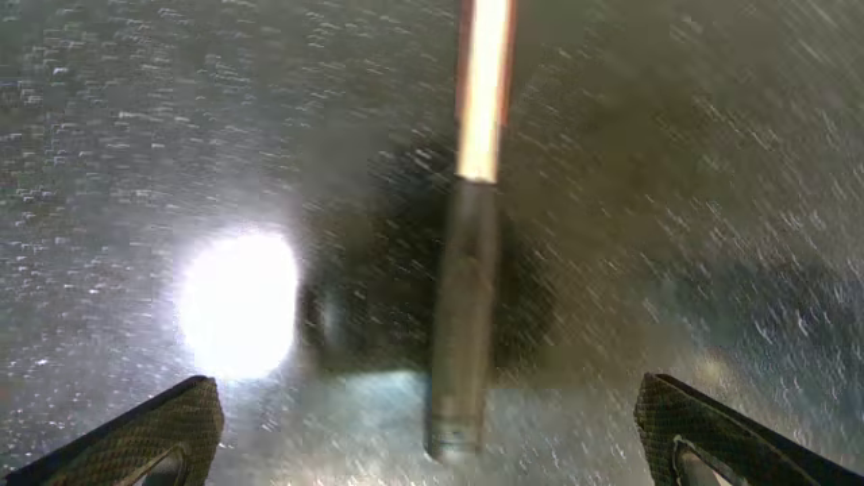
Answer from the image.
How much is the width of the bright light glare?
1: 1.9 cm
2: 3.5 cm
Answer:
2
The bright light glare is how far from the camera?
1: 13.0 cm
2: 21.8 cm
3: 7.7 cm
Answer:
1
